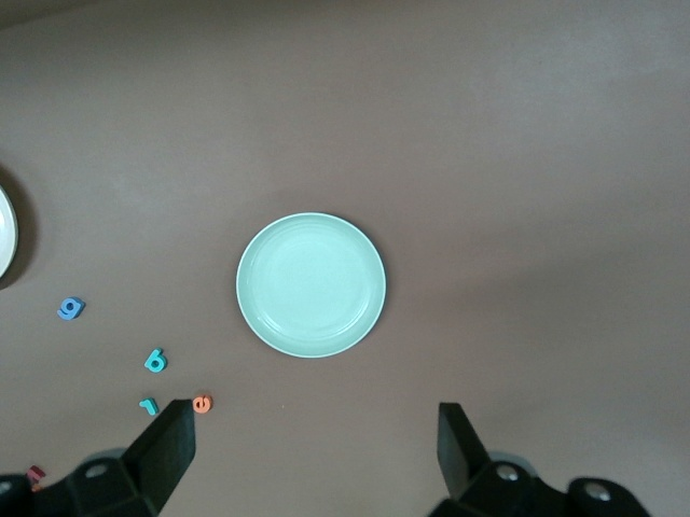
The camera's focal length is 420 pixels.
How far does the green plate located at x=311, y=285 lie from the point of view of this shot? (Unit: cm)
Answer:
57.4
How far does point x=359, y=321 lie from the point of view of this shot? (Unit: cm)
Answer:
57.6
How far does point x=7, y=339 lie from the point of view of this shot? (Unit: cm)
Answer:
59.1
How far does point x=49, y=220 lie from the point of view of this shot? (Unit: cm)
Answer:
56.4
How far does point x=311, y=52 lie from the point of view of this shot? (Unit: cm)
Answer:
53.2
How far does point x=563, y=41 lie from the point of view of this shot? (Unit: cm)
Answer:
53.2
